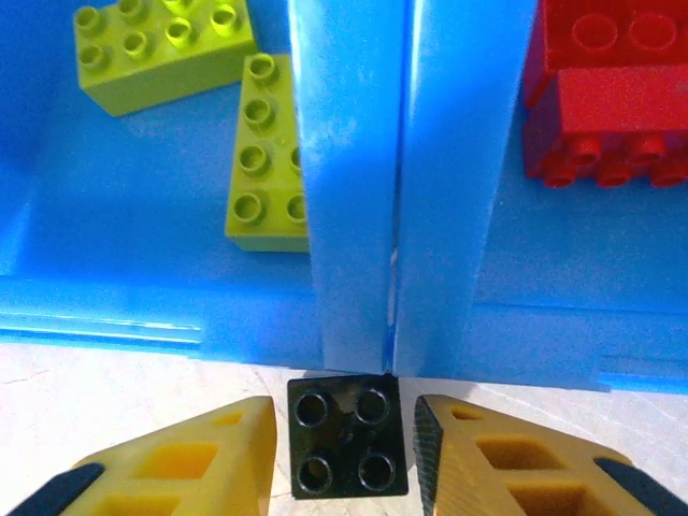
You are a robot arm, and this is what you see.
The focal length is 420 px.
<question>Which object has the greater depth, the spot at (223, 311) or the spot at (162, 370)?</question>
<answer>spot at (162, 370)</answer>
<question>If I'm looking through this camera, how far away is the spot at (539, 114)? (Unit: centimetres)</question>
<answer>12.9</answer>
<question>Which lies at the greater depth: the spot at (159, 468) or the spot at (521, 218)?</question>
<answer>spot at (521, 218)</answer>
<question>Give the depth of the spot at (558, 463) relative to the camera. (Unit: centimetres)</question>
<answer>6.3</answer>
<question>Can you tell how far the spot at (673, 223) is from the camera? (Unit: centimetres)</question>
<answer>13.3</answer>
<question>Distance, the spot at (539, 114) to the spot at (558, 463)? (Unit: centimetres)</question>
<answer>10.4</answer>
